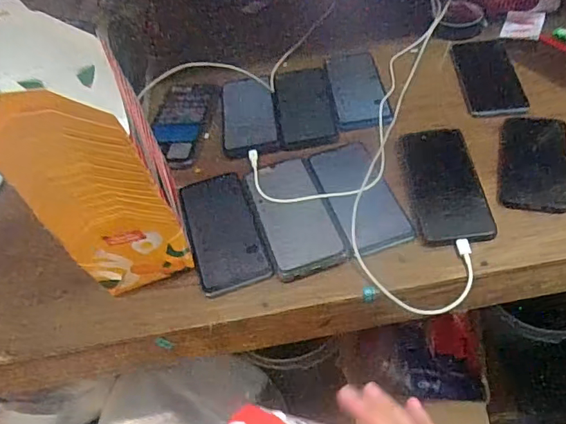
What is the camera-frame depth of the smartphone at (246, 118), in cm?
67.3
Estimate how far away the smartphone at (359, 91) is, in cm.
69.3
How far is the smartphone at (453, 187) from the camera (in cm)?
56.5
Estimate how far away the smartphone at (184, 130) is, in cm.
67.5
